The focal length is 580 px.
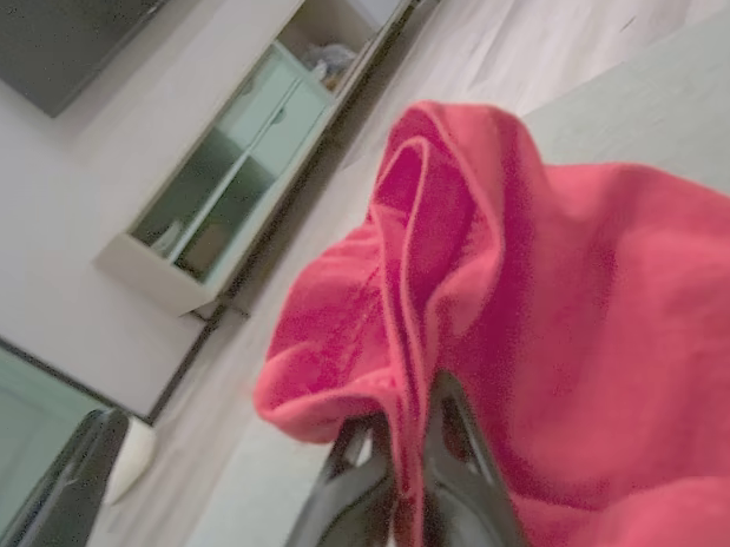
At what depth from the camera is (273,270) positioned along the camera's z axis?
228.8cm

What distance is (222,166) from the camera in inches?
88.58

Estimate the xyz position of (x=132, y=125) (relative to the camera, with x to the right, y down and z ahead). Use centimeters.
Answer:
(-86.5, -54.6, 231.3)

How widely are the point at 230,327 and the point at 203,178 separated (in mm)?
554

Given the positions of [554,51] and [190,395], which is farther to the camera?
[190,395]

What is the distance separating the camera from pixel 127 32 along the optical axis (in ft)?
7.532

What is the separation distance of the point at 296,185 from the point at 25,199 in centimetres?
113.4

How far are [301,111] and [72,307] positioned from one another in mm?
1106

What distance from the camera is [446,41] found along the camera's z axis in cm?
240.6

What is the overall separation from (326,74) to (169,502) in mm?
1884

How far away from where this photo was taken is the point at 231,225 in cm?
224.7

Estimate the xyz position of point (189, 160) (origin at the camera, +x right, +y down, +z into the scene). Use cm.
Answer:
(-63.3, -40.1, 221.8)

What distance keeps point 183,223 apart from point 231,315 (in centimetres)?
41.3

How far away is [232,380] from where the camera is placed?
185.0 cm

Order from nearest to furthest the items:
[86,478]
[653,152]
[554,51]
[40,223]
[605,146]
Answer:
[86,478]
[653,152]
[605,146]
[554,51]
[40,223]

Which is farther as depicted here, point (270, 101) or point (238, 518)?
point (270, 101)

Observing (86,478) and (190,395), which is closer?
(86,478)

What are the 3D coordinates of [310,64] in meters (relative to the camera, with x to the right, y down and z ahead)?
(-0.233, -0.911, 2.706)

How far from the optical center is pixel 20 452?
2202 millimetres

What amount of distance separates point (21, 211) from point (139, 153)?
0.465 m

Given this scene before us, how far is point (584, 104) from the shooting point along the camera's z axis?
0.391m

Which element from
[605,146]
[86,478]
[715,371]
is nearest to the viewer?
[715,371]

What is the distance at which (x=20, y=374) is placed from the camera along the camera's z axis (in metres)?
2.074
